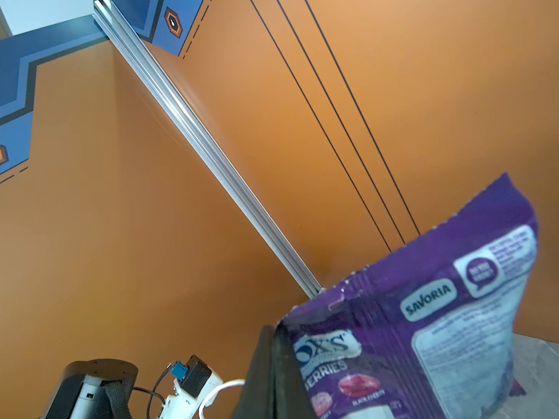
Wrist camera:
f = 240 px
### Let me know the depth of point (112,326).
Approximately 49.6 centimetres.

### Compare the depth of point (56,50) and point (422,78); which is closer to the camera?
Point (422,78).

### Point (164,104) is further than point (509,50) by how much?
Approximately 35.4 centimetres.

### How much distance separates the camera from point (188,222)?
Approximately 60.5 centimetres.

